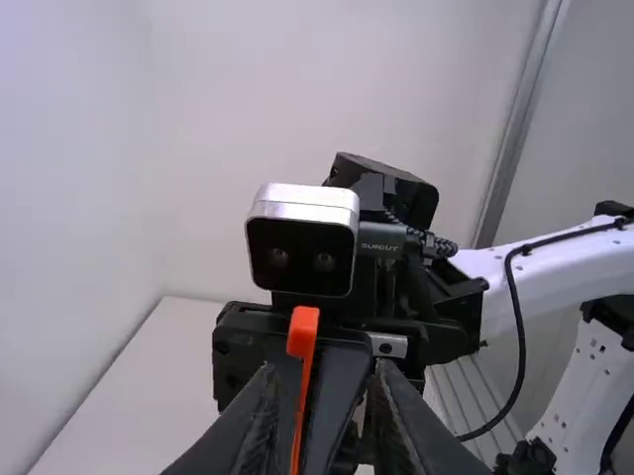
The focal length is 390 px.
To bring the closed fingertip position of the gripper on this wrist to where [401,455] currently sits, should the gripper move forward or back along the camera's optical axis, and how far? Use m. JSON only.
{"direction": "back", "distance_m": 0.039}

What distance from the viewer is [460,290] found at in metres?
0.286

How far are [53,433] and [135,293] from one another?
0.321 m

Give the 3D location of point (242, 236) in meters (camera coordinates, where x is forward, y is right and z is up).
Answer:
(0.968, -0.208, 0.013)

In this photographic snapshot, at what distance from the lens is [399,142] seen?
0.872 meters

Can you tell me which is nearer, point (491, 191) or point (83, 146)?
point (83, 146)

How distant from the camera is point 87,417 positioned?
655 millimetres

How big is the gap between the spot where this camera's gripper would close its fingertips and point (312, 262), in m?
0.066

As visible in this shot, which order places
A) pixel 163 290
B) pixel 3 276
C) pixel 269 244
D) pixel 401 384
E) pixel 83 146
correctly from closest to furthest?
pixel 401 384 < pixel 269 244 < pixel 3 276 < pixel 83 146 < pixel 163 290

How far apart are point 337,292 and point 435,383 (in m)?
0.761

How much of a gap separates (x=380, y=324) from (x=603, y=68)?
2.948ft

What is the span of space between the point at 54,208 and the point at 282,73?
1.656ft

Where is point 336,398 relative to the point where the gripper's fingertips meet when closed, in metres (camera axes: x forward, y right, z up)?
(0.050, 0.004, -0.025)

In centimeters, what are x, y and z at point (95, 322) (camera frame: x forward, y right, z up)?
(72.9, -43.7, -15.4)

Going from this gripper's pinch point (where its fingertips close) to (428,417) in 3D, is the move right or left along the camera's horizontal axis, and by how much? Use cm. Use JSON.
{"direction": "right", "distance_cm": 1.8}

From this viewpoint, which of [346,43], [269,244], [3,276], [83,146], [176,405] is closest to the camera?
[269,244]

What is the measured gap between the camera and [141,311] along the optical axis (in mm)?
918

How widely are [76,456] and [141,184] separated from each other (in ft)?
1.741

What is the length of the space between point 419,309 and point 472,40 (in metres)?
0.745

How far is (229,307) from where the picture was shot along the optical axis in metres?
0.193

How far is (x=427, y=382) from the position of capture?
0.846m

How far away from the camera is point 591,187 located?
2.836 ft

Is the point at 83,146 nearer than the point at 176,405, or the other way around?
the point at 83,146

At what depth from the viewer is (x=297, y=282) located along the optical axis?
163 mm

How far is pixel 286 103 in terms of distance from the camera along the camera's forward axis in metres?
0.845

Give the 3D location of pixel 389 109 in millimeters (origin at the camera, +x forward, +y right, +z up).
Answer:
(846, 141, 289)
